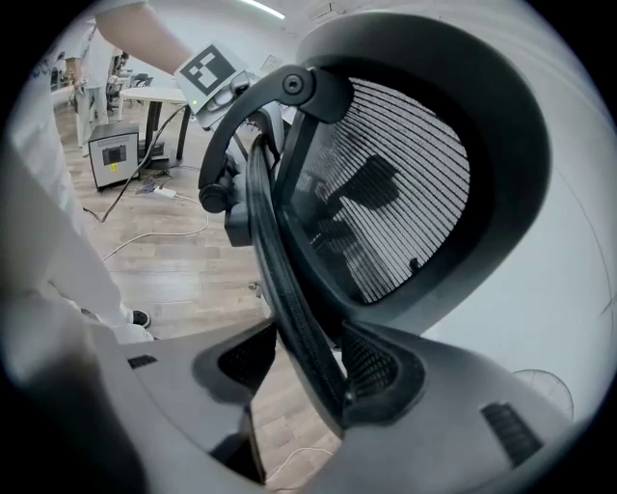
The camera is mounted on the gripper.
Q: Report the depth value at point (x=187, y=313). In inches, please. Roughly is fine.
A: I'd estimate 25 inches.
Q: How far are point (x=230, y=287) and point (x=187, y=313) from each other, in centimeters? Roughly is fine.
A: Around 31 centimeters, point to point.
